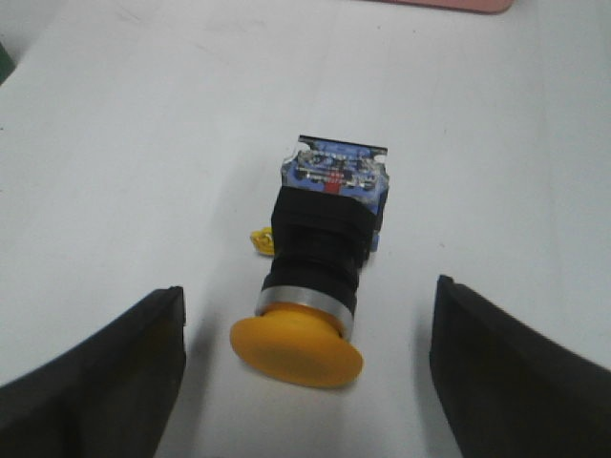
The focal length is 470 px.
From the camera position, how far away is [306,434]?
0.132 metres

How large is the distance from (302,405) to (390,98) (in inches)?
5.08

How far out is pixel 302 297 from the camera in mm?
120

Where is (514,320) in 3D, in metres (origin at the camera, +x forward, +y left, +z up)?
(0.091, -0.040, -0.021)

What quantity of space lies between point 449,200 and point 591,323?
0.194 feet

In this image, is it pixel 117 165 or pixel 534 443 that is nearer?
pixel 534 443

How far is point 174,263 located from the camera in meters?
0.160

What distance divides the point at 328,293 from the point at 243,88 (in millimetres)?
116

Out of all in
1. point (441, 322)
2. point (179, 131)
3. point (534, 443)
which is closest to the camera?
point (534, 443)

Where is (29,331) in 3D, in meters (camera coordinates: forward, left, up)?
(0.146, 0.085, -0.037)

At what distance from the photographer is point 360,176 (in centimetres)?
14.4

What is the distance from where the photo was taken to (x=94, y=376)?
0.244ft

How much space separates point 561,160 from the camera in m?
0.185

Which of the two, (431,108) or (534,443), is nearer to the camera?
(534,443)

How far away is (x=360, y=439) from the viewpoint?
0.432ft

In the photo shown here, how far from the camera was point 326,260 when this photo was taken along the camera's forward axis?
12.9 centimetres

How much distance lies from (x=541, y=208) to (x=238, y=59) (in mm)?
141

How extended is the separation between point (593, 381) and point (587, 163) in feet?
0.461

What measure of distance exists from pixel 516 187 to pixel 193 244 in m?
0.120

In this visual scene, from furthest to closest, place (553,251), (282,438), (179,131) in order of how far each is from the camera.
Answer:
(179,131), (553,251), (282,438)

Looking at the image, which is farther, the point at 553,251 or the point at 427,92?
the point at 427,92

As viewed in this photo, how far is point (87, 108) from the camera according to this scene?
0.197 m

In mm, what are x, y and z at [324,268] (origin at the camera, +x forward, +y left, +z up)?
(129, -5, -16)
